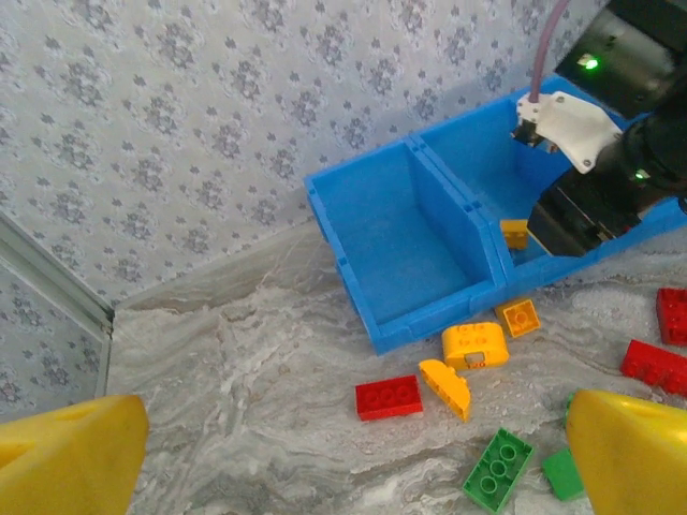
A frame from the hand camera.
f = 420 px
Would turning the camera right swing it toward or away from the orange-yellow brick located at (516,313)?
Toward
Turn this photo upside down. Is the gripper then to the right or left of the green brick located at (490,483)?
Right
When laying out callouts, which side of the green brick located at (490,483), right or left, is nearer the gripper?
Left
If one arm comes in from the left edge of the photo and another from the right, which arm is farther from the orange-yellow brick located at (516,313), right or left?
Left
